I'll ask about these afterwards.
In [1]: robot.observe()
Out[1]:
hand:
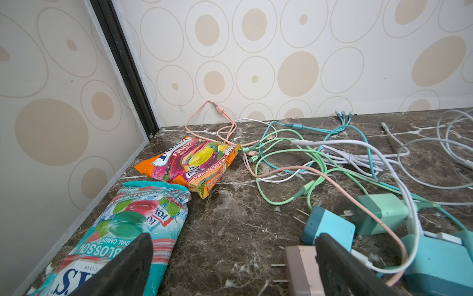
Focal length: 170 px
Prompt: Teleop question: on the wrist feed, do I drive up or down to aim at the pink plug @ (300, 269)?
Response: Down

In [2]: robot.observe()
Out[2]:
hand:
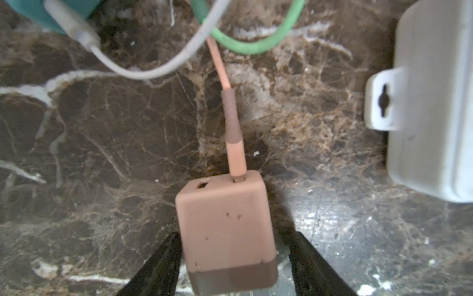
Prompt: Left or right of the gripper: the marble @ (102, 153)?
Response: Left

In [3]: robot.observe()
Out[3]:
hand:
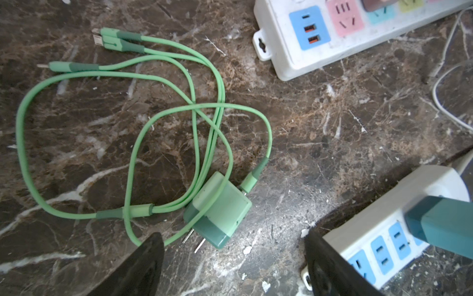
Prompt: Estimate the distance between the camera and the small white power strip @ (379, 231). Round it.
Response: About 6 inches

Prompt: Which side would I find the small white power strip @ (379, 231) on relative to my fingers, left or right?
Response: Right

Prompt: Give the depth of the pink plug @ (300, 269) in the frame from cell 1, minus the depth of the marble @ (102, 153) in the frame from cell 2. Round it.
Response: 2 inches

